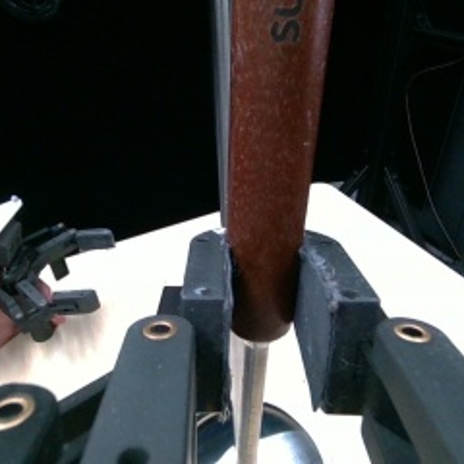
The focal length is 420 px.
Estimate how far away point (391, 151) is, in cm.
137.9
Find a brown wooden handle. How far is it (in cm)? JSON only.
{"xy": [281, 28], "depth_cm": 7.2}
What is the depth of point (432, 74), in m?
1.265
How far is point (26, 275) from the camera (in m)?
0.416
